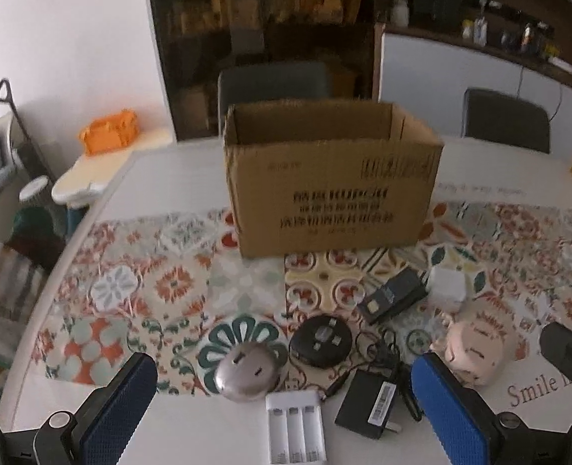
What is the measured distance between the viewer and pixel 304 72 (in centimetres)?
90.6

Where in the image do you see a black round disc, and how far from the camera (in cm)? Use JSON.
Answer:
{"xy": [322, 341], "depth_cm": 26.4}

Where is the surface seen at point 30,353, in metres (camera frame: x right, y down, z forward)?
(-0.332, 0.144, 0.274)

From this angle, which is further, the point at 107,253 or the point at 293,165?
the point at 107,253

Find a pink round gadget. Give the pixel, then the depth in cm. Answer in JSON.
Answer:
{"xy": [479, 351], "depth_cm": 23.1}

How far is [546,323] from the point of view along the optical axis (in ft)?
0.901

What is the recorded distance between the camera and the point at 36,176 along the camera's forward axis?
136.6 centimetres

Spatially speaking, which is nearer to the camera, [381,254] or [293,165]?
[293,165]

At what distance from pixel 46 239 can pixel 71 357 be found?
286 millimetres

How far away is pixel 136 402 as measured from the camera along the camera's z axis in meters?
0.082

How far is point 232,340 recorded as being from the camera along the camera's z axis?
11.66 inches

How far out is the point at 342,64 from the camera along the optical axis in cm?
113.7

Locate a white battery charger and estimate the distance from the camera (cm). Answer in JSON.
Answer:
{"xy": [297, 432], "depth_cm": 21.7}

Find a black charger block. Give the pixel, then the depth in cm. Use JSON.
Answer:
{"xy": [393, 296], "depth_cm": 28.2}

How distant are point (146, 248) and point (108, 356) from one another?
0.567 feet

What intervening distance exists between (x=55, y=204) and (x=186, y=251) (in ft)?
4.256

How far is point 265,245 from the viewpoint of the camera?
1.195ft

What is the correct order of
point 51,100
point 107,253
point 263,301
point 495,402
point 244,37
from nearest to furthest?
point 495,402 < point 263,301 < point 107,253 < point 244,37 < point 51,100

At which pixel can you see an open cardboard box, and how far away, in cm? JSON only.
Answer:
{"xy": [331, 182], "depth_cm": 31.3}

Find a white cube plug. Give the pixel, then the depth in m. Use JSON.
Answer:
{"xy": [446, 284], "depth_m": 0.302}

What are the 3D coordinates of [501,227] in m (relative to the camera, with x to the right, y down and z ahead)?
(0.353, -0.018, 0.417)

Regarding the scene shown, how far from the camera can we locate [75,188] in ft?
3.676

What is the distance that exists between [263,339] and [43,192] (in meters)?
1.464
